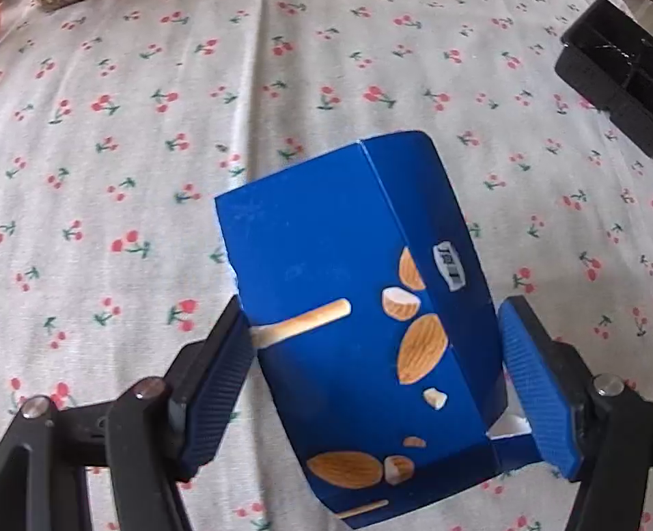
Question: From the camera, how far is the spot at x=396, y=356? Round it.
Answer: 10 cm

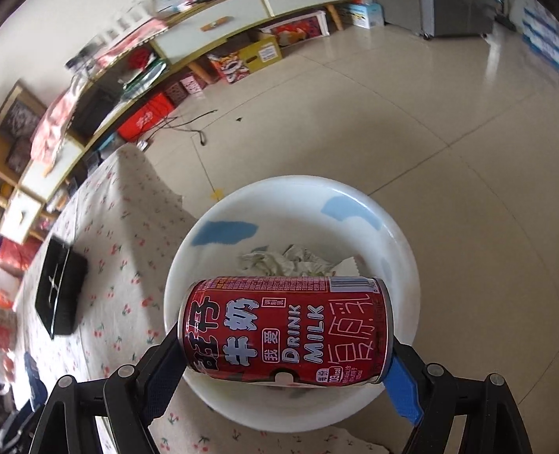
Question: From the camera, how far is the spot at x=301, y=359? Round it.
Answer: 8 cm

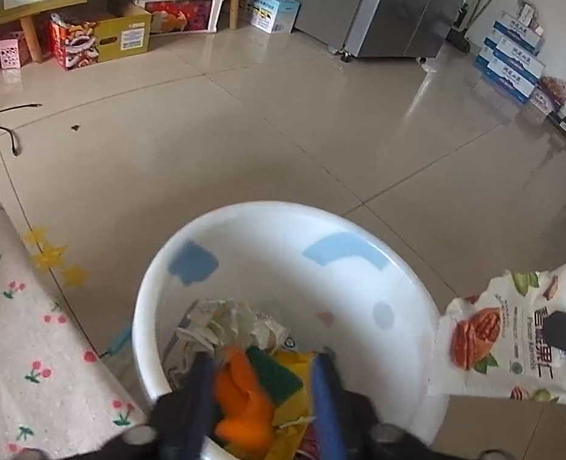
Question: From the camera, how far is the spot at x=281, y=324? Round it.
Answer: 33 cm

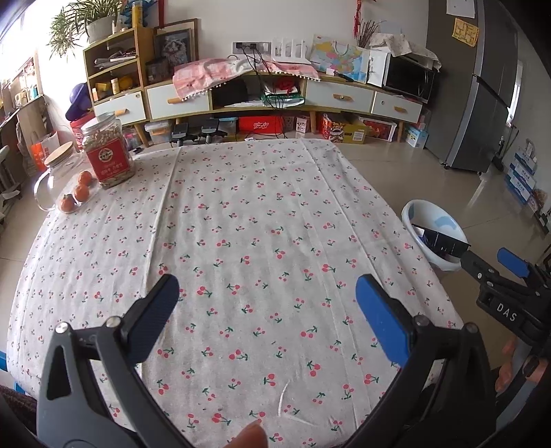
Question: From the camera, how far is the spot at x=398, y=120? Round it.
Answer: 126 cm

